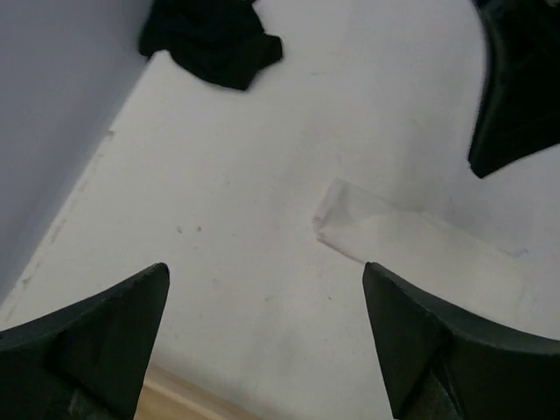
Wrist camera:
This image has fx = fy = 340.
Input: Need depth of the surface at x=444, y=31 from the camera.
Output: Somewhere near 489 millimeters.
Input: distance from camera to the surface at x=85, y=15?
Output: Depth: 444 millimeters.
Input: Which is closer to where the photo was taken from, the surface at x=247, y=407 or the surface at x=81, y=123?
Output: The surface at x=247, y=407 is the nearer one.
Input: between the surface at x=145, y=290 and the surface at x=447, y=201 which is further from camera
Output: The surface at x=447, y=201, I'd say.
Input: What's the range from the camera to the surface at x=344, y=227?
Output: Its depth is about 406 millimeters.
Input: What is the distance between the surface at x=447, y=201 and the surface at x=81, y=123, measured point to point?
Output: Around 509 millimeters, point to point.
